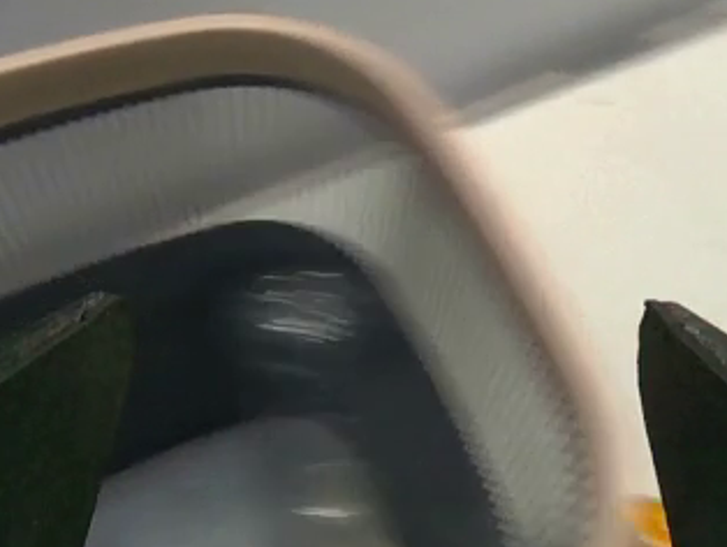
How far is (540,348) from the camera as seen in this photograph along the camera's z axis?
0.930ft

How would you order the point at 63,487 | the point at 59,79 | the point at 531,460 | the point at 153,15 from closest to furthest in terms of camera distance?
the point at 63,487 < the point at 531,460 < the point at 59,79 < the point at 153,15

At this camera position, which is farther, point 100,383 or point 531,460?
point 531,460

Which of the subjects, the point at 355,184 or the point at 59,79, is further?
the point at 355,184

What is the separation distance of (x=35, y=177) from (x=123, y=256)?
2.55 inches

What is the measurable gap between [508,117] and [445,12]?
0.117 m

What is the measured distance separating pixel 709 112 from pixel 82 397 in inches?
27.41

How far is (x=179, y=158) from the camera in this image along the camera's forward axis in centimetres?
37.6

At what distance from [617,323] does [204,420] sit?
28.3 cm

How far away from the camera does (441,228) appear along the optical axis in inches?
12.68

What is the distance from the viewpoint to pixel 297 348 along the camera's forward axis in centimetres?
46.6

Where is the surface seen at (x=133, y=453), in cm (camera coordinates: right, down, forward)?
(-13.2, 10.2, 53.7)

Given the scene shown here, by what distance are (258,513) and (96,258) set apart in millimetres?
207

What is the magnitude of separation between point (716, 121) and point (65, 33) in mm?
506

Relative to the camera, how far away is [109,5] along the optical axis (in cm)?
49.8

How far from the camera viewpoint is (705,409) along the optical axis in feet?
0.373

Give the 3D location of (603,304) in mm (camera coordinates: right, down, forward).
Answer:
(168, 22, 631)

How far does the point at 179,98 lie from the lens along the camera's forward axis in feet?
1.146

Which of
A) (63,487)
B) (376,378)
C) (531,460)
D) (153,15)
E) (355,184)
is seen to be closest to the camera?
(63,487)

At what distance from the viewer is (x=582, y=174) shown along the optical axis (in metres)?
0.690

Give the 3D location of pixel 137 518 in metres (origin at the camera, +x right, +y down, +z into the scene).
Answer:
(-0.129, 0.139, 0.538)

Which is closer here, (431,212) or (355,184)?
(431,212)

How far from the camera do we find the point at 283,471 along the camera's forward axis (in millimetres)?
554
